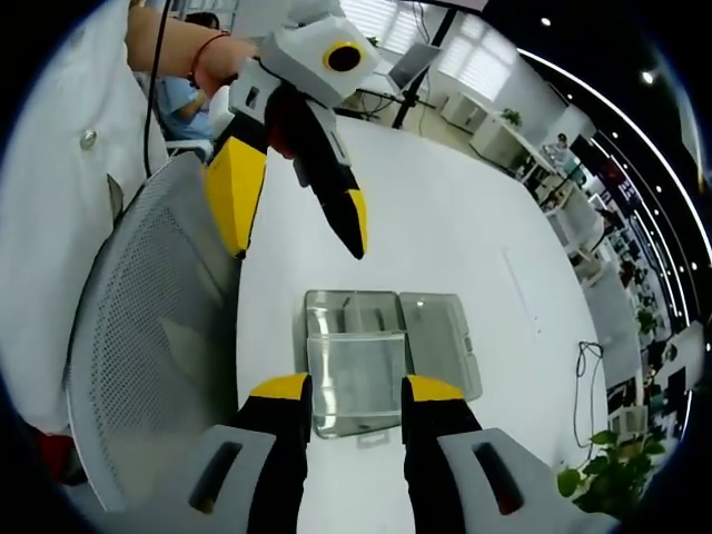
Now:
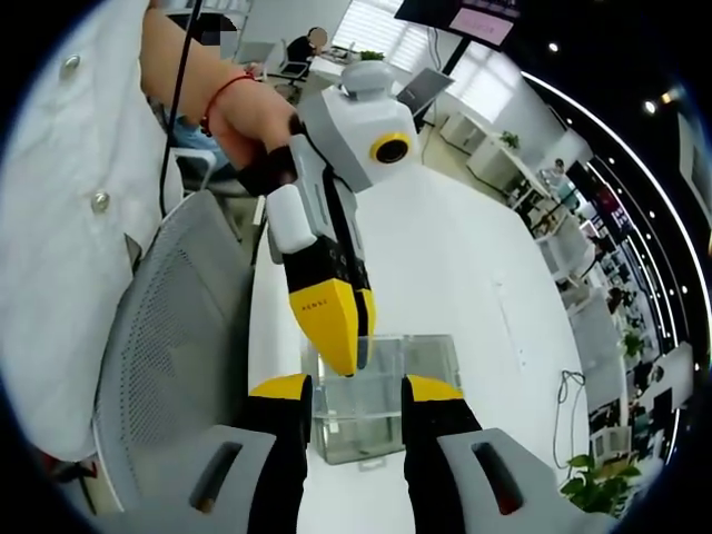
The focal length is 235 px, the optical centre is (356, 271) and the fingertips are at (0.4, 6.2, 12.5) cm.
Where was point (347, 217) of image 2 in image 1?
[326, 130]
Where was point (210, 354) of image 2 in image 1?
[200, 321]
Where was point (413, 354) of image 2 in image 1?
[415, 312]
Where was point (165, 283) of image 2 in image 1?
[149, 236]
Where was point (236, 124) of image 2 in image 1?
[213, 71]
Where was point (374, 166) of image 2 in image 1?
[332, 75]
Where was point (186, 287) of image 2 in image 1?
[172, 246]
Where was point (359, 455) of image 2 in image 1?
[359, 429]
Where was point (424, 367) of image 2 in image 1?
[428, 328]
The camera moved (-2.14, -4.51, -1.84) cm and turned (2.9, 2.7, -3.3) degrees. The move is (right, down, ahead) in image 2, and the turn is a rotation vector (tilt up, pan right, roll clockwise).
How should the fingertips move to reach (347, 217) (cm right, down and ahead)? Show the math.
Same point in image 1: (326, 130)
Lens distortion: too large to triangulate
Estimated depth ≈ 16.0 cm
Right of the camera = (x - centre x) × depth / focal length = (347 - 356) × 16.0 / 235 = -0.6 cm
Down from the camera = (y - centre y) × depth / focal length = (217 - 271) × 16.0 / 235 = -3.7 cm
Offset = (right, down, depth) - fingertips = (-0.6, -3.7, 16.0) - (0.4, 6.2, 12.5) = (-1.0, -9.9, 3.5) cm
Between the fingers? no
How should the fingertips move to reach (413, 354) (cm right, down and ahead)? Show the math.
Same point in image 1: (415, 312)
Lens distortion: too large to triangulate
Estimated depth ≈ 32.9 cm
Right of the camera ≈ 8.5 cm
Down from the camera ≈ 12.3 cm
Offset = (right, down, depth) - fingertips = (8.5, 12.3, 32.9) - (0.4, 6.2, 12.5) = (8.1, 6.1, 20.4) cm
Between the fingers? no
